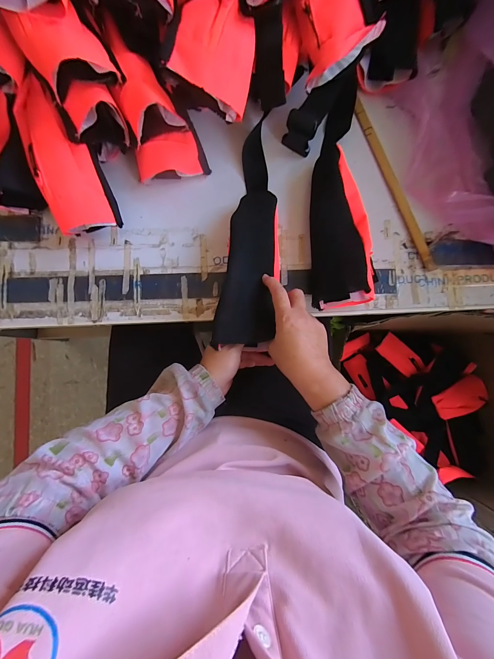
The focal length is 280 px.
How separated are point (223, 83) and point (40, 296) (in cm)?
38.4

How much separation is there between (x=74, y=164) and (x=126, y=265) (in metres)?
0.14

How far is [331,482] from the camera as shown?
38.0 centimetres

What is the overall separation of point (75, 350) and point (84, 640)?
1158 millimetres

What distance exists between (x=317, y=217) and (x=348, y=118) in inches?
6.62

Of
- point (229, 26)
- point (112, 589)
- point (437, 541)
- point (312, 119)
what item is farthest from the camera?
point (312, 119)

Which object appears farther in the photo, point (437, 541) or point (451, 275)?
point (451, 275)

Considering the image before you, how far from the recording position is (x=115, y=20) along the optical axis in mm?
342

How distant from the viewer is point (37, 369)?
1.13 metres

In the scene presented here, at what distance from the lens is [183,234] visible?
436 millimetres

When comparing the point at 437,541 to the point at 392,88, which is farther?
the point at 392,88

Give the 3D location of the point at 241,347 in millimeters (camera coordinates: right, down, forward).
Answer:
(-7, 25, 396)

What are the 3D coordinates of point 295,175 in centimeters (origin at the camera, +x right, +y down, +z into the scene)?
(7.7, -24.3, 44.0)

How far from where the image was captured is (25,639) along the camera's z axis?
13.5 centimetres

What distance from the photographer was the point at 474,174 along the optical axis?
401 mm

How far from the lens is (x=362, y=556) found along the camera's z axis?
205mm

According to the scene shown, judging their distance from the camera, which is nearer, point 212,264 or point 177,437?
point 177,437

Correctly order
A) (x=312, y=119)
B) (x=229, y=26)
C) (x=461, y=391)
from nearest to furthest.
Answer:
1. (x=229, y=26)
2. (x=312, y=119)
3. (x=461, y=391)

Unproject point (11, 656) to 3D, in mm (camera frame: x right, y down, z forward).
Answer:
(-110, 152, 130)

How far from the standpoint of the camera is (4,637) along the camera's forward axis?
0.436 ft

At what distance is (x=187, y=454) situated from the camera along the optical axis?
1.149 feet

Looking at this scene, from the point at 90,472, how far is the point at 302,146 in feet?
1.70

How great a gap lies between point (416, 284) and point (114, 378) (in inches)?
20.53
